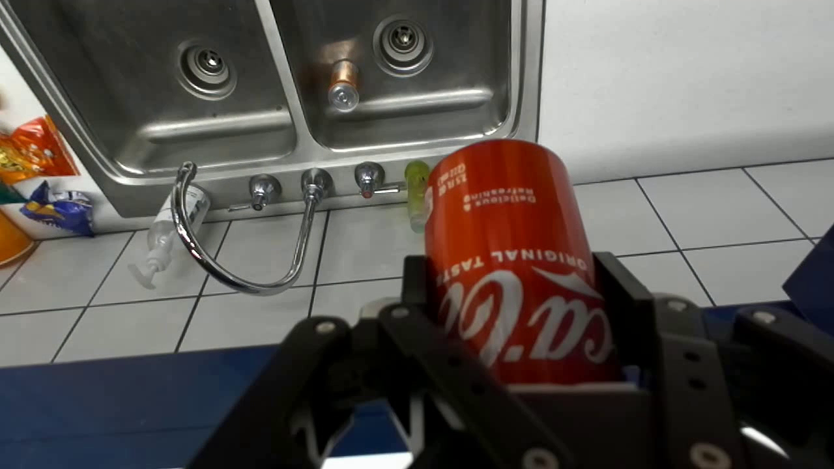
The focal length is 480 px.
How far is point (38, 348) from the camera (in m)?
0.78
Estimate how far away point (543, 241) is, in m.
0.14
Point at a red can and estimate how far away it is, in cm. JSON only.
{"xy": [508, 215], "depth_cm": 14.8}
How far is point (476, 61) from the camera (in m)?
0.87
